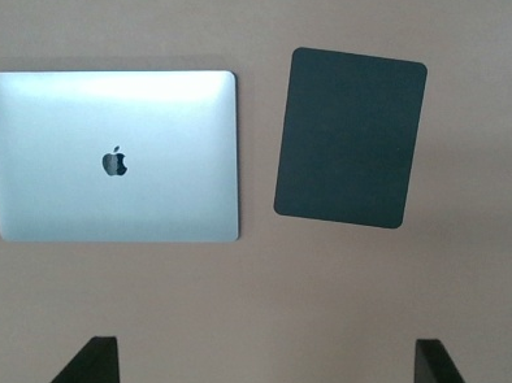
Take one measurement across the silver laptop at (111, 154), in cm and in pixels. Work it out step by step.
Actual size ≈ 21.0 cm
Endpoints: (111, 72), (111, 240)
Size in the image = 240 − 72 = 168 px
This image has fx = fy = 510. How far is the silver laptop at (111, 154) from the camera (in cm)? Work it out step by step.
Distance from the camera = focal length × actual size / size in the image = 510 × 21.0 / 168 = 63.8 cm
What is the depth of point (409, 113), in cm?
61.6
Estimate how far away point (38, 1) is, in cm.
59.1
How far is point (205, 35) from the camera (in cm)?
60.0
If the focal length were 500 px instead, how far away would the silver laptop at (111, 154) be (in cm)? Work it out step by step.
Distance from the camera = focal length × actual size / size in the image = 500 × 21.0 / 168 = 62.5 cm
